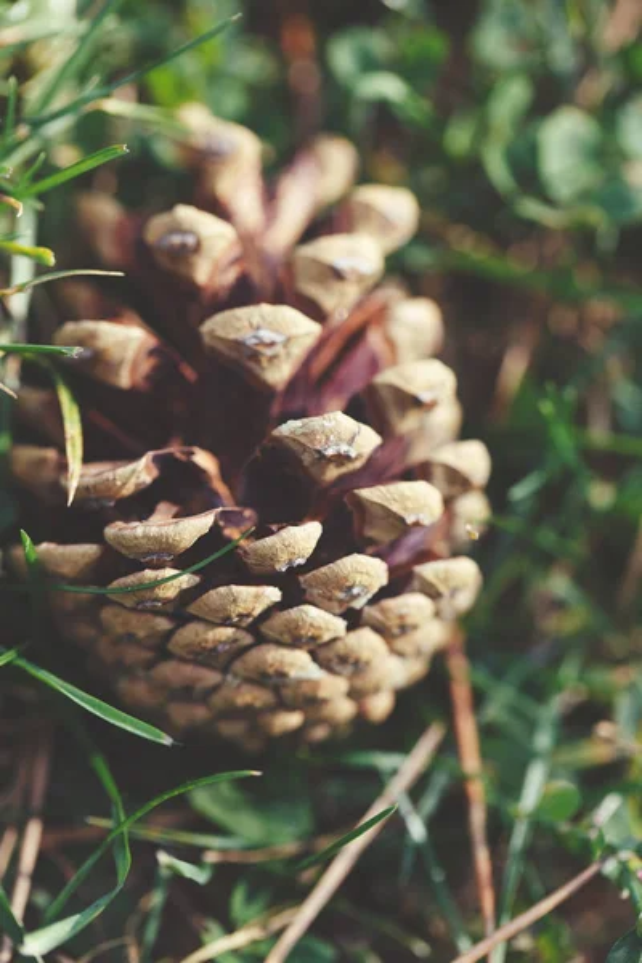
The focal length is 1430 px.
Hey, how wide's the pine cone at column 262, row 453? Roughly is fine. 0.06 meters
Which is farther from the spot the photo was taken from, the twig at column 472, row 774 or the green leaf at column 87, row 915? the twig
